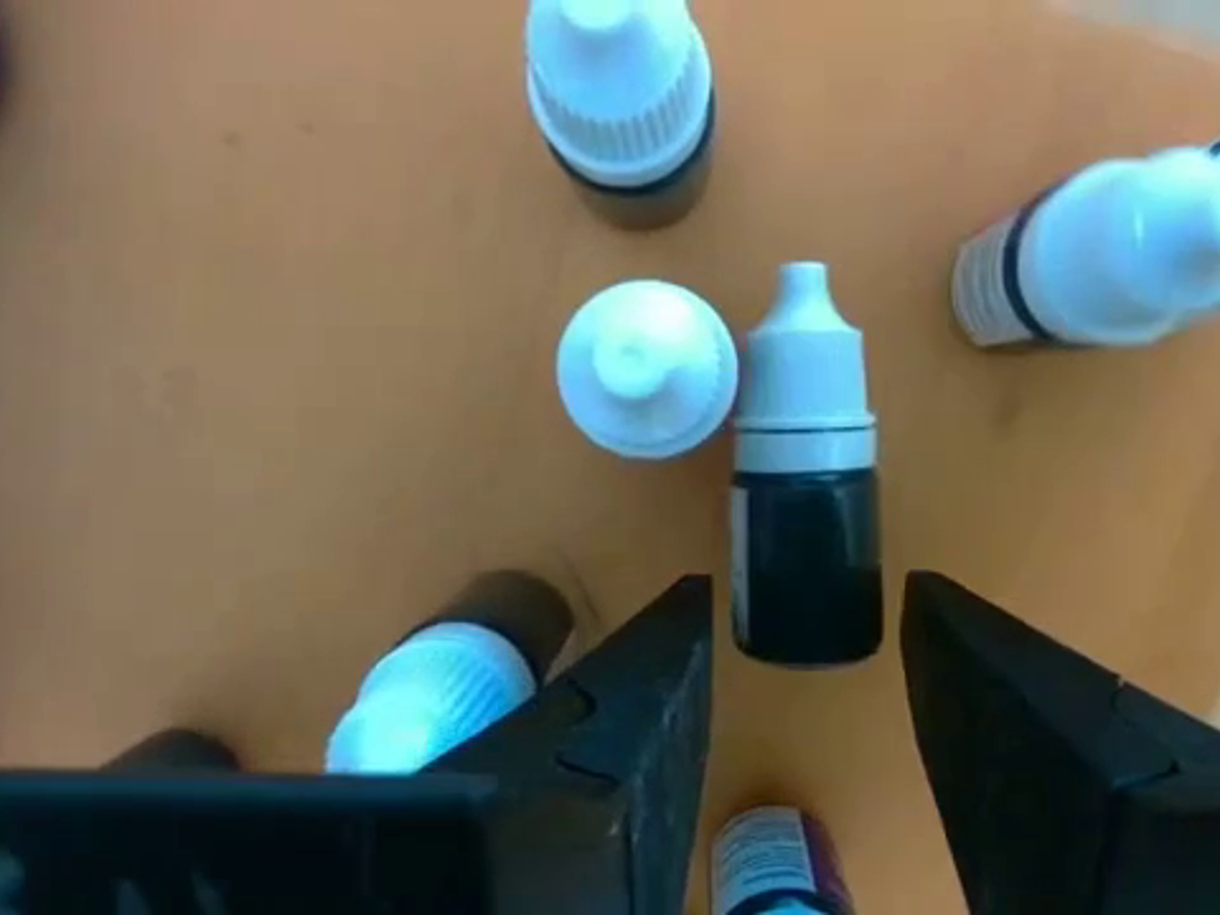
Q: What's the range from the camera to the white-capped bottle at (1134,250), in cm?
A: 7.3 cm.
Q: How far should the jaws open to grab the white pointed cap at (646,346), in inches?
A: roughly 0.7 in
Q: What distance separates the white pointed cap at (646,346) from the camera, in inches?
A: I'd say 2.8 in.
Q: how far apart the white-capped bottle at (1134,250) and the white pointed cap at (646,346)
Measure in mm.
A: I get 44 mm.
